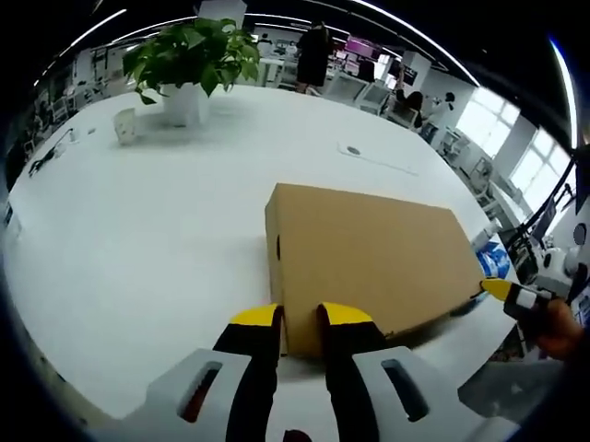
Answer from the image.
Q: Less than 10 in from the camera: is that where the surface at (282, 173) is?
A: no
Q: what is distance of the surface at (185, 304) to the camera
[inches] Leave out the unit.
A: 6.7
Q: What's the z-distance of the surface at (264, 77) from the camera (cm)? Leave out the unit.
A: 242.4
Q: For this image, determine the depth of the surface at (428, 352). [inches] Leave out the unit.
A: 7.3
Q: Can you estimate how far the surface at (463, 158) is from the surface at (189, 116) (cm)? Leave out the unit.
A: 520.4
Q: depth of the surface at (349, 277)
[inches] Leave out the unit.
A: 5.3
